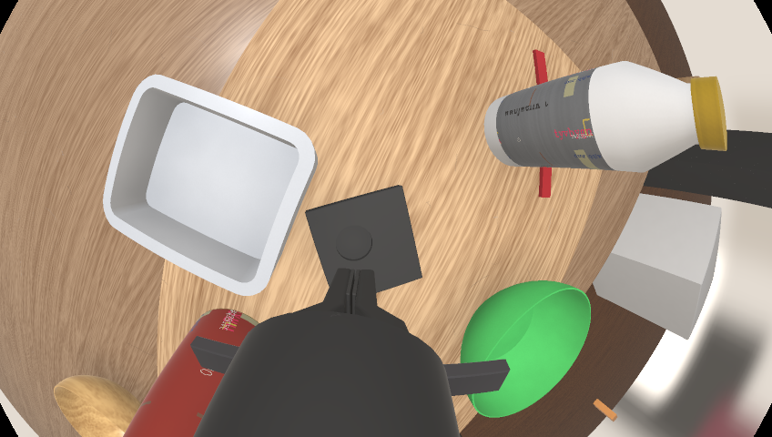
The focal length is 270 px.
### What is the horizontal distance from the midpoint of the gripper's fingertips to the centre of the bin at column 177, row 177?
Roughly 10 cm.

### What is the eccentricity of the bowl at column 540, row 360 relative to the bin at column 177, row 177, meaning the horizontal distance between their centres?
Roughly 25 cm.

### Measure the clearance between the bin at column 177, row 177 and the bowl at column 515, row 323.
Roughly 13 cm.

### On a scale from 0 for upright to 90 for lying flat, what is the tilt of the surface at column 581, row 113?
Roughly 0°.

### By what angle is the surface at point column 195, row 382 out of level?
Roughly 90°.

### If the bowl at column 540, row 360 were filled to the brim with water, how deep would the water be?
Roughly 5 cm.

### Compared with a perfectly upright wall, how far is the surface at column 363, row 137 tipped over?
Roughly 90°.

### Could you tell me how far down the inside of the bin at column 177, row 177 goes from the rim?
Roughly 4 cm.

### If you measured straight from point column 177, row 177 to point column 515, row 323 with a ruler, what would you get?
Roughly 29 cm.

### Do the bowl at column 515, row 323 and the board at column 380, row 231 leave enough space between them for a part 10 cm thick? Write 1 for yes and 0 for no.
0

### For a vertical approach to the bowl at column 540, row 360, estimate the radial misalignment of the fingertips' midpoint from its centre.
Roughly 15 cm.

